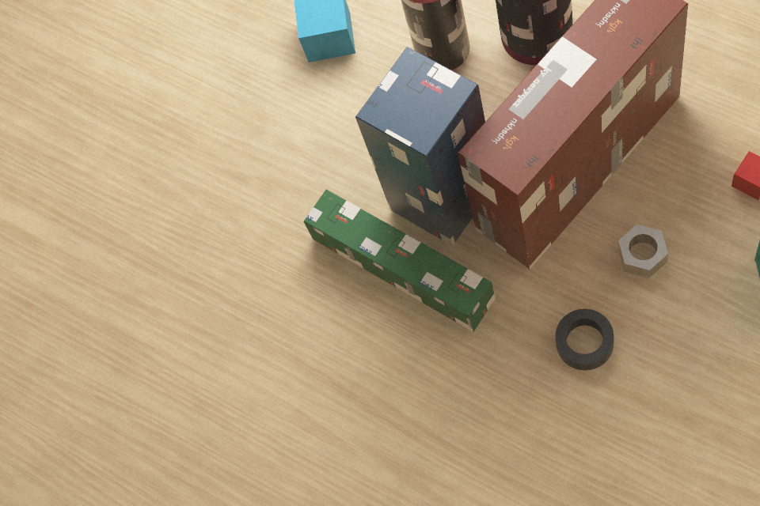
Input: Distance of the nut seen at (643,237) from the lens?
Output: roughly 1.23 metres
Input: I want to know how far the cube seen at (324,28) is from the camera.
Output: roughly 1.31 metres
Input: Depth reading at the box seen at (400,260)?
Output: roughly 1.22 metres
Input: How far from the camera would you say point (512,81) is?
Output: roughly 1.32 metres
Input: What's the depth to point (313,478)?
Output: roughly 1.20 metres
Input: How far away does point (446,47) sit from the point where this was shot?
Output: roughly 1.28 metres
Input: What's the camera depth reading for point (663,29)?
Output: roughly 1.13 metres
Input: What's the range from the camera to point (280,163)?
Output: roughly 1.32 metres
